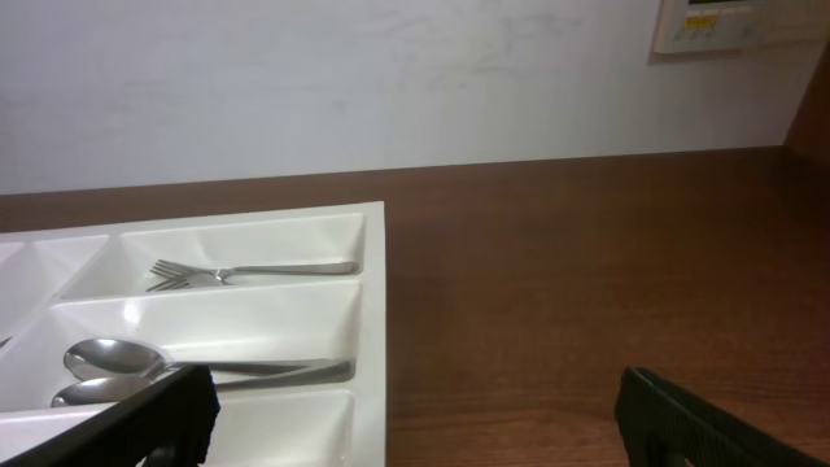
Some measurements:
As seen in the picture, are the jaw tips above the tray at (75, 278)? No.
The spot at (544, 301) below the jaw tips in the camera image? No.
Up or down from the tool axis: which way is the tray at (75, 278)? Down.
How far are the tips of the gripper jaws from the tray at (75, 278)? 39.0 cm.
